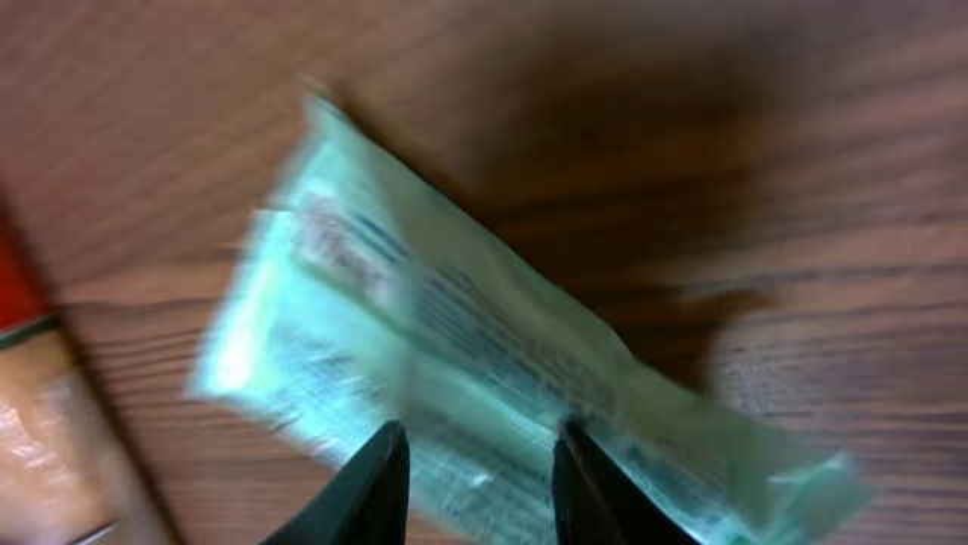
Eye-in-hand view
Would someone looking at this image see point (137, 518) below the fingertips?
Yes.
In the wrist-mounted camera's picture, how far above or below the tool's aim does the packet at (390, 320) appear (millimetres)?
In the eye-in-hand camera, the up/down gap between the gripper's aim and the packet at (390, 320) is 5 millimeters up.
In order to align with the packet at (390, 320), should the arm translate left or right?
In this image, the packet at (390, 320) sits on the gripper's left.
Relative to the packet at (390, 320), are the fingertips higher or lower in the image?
The fingertips are lower in the image.
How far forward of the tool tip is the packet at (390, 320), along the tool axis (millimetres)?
Along the tool axis, the packet at (390, 320) sits beyond the tool tip by 41 millimeters.
